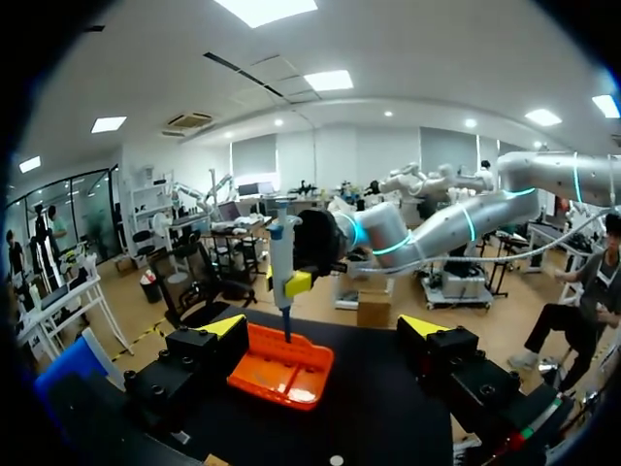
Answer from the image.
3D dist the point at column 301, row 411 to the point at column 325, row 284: 2.06 metres.
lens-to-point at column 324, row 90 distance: 2.64 metres.
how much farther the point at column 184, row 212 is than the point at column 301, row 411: 3.88 metres.
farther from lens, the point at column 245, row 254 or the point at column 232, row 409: The point at column 245, row 254.
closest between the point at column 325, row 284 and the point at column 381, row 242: The point at column 381, row 242.
